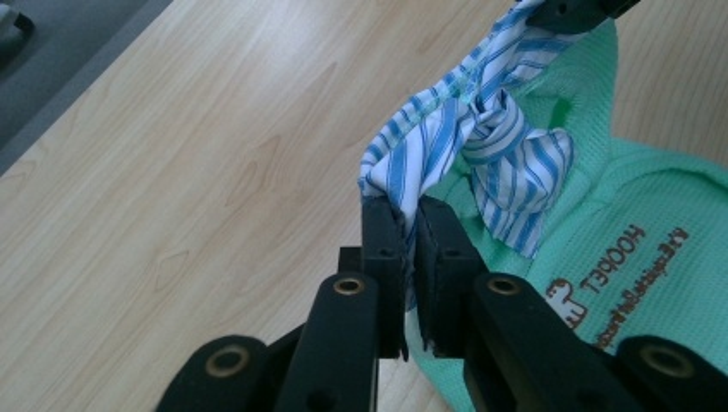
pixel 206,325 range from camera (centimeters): 22.2
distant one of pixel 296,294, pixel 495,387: pixel 296,294
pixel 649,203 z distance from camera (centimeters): 20.1
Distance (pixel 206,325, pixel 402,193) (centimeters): 18.4
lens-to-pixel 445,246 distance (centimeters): 7.8
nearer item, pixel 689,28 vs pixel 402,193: pixel 402,193
